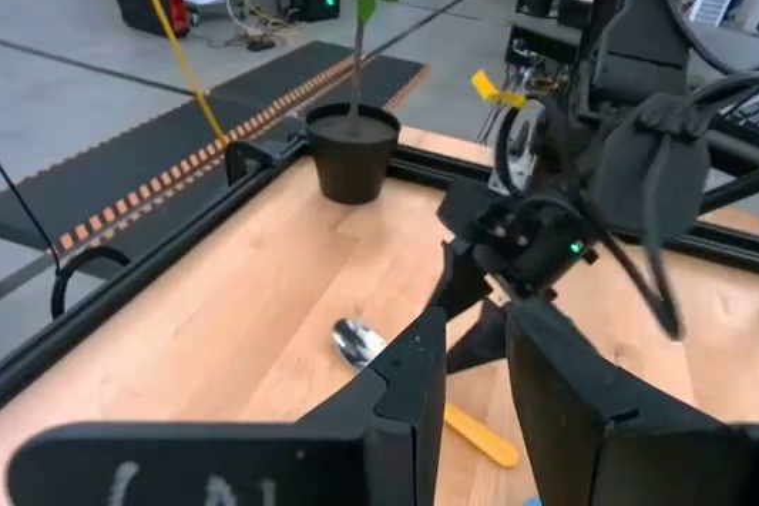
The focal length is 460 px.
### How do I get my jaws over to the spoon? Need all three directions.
0.076 m to the left; 0.155 m down; 0.256 m forward

